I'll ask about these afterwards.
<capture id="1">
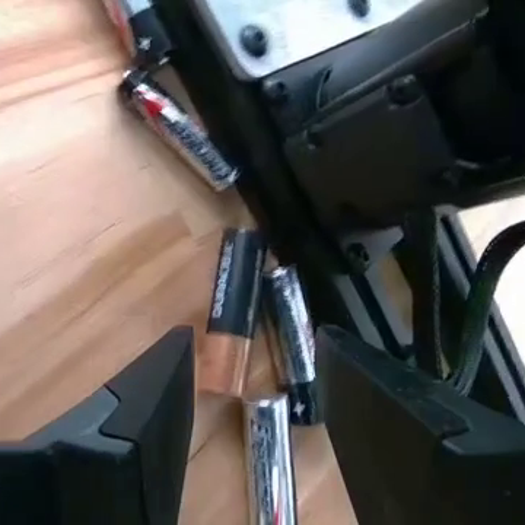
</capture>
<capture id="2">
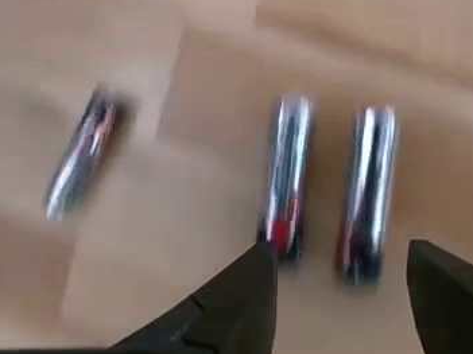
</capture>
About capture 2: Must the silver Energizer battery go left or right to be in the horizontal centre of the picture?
Left
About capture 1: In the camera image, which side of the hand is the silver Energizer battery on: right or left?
Left
